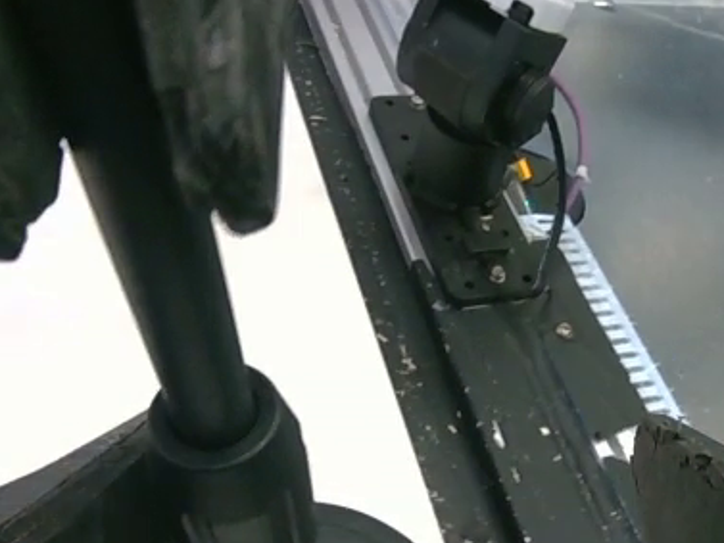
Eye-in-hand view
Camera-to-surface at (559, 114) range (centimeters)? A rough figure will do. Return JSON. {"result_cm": 62}
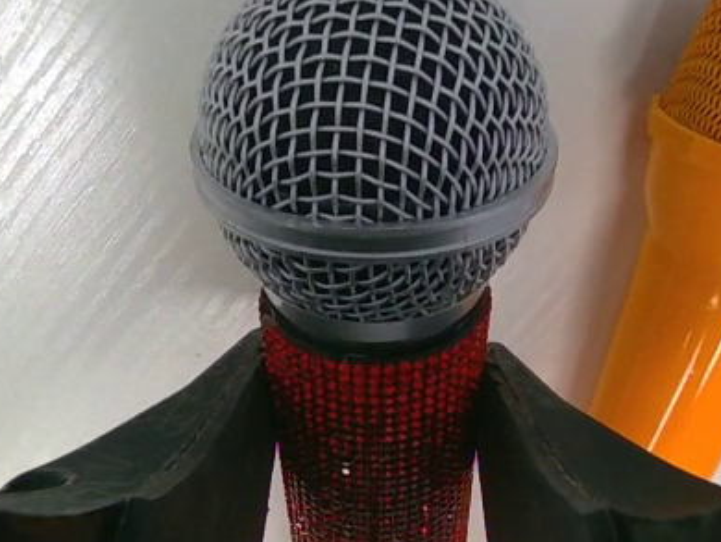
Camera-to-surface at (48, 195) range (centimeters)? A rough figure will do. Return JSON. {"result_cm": 14}
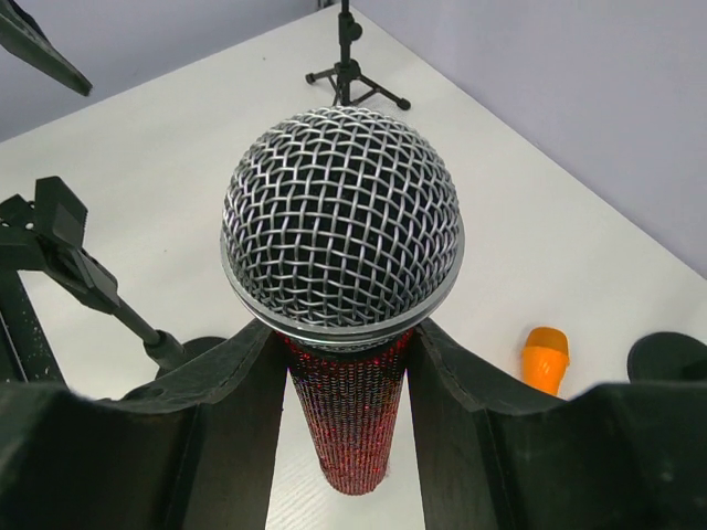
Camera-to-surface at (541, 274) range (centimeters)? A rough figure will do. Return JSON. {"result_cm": 55}
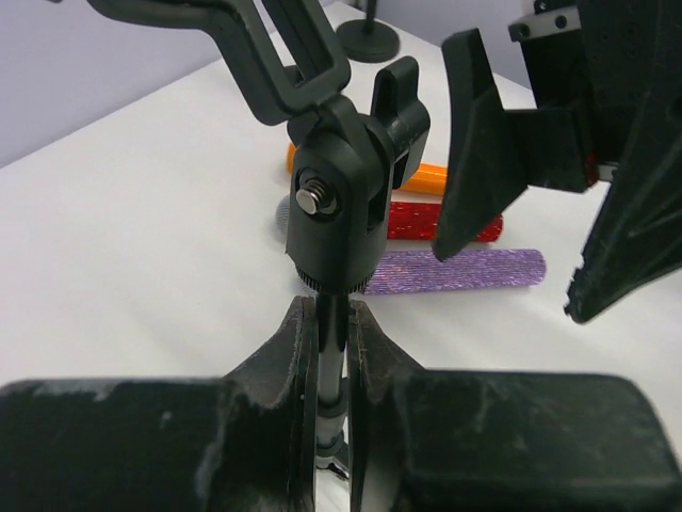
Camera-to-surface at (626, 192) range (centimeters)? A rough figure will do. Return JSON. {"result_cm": 15}
